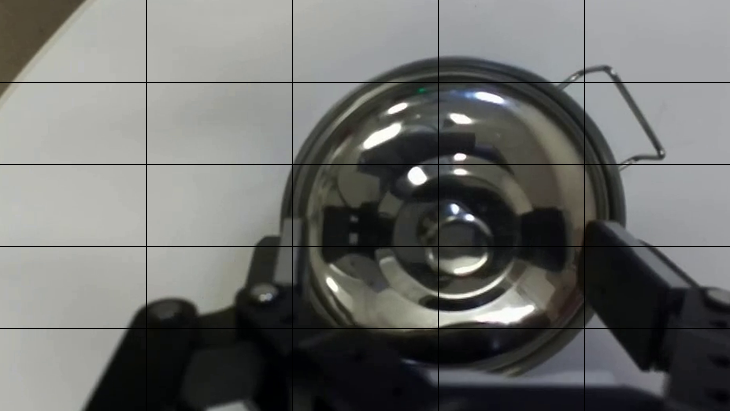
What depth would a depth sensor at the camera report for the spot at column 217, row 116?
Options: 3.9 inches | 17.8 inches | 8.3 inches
8.3 inches
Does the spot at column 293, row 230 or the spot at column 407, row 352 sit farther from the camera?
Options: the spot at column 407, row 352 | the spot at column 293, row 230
the spot at column 407, row 352
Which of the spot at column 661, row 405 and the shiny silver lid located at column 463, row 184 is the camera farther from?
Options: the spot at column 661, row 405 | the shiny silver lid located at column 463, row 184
the shiny silver lid located at column 463, row 184
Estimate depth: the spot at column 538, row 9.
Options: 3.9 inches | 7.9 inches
7.9 inches
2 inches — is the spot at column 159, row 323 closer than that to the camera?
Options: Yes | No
No
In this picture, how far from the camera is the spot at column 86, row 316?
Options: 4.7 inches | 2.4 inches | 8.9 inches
8.9 inches
